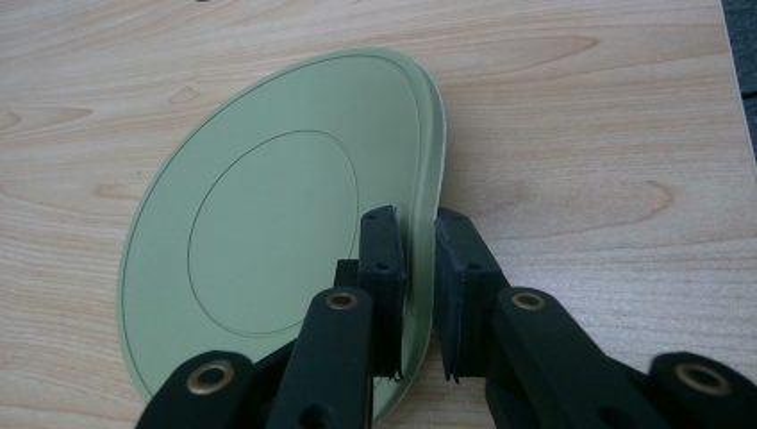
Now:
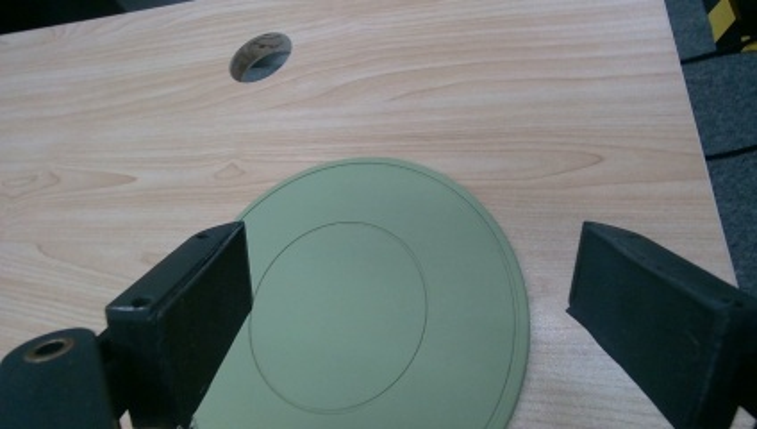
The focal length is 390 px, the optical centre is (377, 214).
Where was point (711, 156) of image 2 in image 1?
[749, 95]
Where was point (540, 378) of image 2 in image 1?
hidden
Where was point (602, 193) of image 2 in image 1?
[594, 81]
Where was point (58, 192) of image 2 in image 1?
[17, 131]
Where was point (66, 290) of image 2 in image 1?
[22, 227]
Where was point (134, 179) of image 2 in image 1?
[91, 112]
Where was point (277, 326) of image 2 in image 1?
[222, 249]
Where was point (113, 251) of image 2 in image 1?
[68, 185]
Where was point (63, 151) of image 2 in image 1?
[23, 89]
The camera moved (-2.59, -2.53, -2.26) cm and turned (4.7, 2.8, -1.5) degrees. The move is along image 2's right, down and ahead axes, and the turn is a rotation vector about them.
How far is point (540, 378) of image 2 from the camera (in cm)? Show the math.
Match in image 1: hidden, so can't triangulate
Estimated depth ≈ 14.3 cm
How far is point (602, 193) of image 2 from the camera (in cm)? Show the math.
Match in image 1: (594, 81)
Lens distortion: small
Without the rotation = (594, 81) rotated by (-4.7, -2.8, 1.5) degrees = (568, 124)
Shift in y = 124 - 193 = -69 px
Pixels from centre = 124 - 214 = -90 px
Depth = (focal length * move down - pixels from centre * move ahead) / shift = (390 * (-2.53) - (-90) * (-2.26)) / (-69) = (-986.7 - 203.4) / (-69) = -1190.1 / (-69) = 17.2 cm
